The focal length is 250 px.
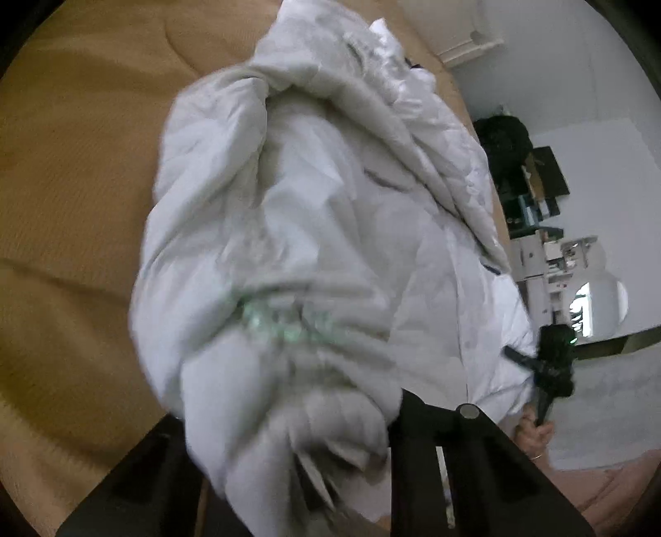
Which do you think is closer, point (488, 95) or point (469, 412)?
point (469, 412)

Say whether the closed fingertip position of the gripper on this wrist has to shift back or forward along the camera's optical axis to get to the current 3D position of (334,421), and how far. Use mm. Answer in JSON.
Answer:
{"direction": "back", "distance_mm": 68}

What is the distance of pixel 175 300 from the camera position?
2.62 inches

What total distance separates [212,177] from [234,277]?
0.127ft

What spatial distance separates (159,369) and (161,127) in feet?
0.399

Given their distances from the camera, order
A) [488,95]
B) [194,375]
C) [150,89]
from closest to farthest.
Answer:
1. [194,375]
2. [150,89]
3. [488,95]

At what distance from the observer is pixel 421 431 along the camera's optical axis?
62mm

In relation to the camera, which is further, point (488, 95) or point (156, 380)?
point (488, 95)

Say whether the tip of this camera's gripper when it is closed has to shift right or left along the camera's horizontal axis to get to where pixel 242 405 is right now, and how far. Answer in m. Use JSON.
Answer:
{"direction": "left", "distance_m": 0.022}

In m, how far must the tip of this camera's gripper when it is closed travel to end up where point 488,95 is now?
2.386

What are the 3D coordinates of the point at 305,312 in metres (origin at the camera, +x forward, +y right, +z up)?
(0.079, -0.007, -0.012)

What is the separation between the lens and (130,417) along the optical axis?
6.8cm

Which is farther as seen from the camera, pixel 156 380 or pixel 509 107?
pixel 509 107

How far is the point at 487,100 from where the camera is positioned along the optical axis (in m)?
1.461

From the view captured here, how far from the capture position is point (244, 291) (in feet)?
0.236

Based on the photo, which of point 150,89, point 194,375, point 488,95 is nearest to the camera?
point 194,375

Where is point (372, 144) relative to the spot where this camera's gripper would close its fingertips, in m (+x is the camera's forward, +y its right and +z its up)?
(0.066, 0.039, 0.145)

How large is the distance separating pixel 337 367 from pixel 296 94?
0.167 meters

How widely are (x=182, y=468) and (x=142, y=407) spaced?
48 millimetres

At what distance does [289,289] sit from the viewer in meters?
0.078

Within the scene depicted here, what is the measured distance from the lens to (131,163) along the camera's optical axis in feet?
0.288

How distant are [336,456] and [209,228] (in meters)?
0.083

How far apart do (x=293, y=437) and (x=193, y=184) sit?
0.284 feet

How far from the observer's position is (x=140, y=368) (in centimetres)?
7.9

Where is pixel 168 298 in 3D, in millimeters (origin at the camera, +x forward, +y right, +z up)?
(67, -48, -8)

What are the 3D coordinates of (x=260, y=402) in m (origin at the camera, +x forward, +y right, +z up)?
(0.061, -0.018, -0.035)

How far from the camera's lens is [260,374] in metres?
0.063
